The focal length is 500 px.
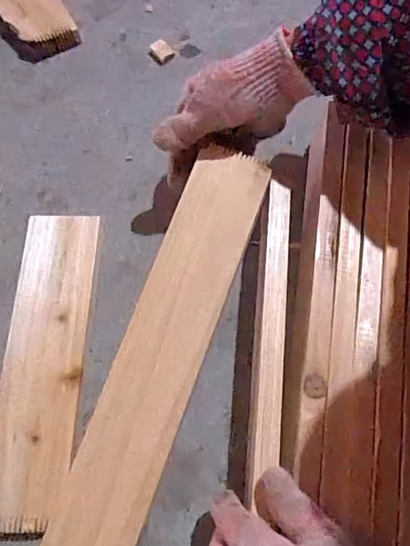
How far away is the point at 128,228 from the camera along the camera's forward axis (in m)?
0.515

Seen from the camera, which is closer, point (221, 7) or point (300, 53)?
point (300, 53)

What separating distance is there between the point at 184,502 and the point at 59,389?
0.466 feet

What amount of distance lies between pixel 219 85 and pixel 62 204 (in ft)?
0.720

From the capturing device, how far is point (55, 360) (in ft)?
1.486

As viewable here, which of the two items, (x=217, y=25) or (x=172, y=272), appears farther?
(x=217, y=25)

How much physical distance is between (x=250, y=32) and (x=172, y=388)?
0.431 m

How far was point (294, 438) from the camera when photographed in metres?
0.358

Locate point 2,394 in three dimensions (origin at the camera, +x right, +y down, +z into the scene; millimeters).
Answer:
(-167, 104, 448)

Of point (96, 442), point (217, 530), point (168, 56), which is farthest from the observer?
point (168, 56)

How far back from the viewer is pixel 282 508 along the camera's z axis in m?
0.330

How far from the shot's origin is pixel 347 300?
1.295 ft

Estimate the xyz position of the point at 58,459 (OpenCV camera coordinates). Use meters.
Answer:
(-0.114, 0.152, 0.419)

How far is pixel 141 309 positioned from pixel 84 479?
140 millimetres

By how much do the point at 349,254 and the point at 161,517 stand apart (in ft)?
0.876

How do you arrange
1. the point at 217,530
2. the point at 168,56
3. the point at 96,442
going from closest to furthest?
the point at 217,530
the point at 96,442
the point at 168,56

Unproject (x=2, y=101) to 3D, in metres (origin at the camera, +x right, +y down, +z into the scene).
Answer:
(-0.212, -0.185, 0.571)

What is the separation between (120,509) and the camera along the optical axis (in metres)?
0.394

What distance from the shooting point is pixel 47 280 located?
18.93 inches

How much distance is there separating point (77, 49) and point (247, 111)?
27.4 cm

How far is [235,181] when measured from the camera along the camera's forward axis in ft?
1.428

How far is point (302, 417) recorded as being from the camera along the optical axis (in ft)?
1.194

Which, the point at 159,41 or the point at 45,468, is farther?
the point at 159,41
